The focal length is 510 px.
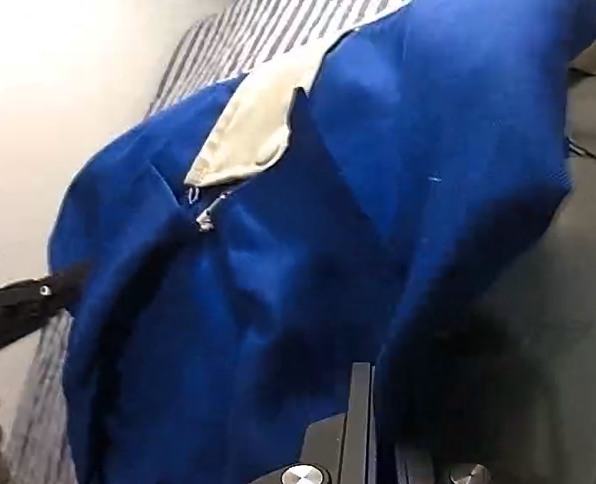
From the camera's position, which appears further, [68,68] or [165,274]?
[68,68]

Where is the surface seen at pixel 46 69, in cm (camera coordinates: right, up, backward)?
(-32.3, 21.2, -55.8)

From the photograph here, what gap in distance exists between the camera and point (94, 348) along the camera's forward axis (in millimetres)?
228

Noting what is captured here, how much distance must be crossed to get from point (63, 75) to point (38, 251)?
218mm

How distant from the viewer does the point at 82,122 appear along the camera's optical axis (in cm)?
59.7

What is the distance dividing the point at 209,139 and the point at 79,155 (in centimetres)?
42.9

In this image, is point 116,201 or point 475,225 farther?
point 116,201

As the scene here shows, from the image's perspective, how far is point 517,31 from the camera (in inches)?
3.99

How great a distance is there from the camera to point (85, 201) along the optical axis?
11.45 inches

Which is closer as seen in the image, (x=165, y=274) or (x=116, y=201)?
(x=165, y=274)

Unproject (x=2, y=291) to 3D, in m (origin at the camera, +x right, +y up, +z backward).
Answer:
(-0.207, -0.033, -0.310)

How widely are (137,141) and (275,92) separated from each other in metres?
0.09

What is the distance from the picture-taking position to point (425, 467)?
76 millimetres

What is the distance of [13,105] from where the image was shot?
1.743 feet

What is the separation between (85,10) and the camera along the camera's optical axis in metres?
0.58

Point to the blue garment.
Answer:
(323, 193)

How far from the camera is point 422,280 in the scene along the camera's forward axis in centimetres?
9.4
